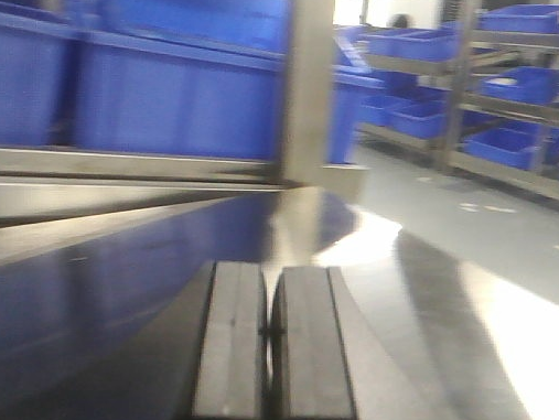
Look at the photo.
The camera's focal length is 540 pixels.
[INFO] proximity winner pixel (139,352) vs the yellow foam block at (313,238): not in frame
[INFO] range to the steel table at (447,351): 41 cm
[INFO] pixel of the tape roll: no tape roll in view
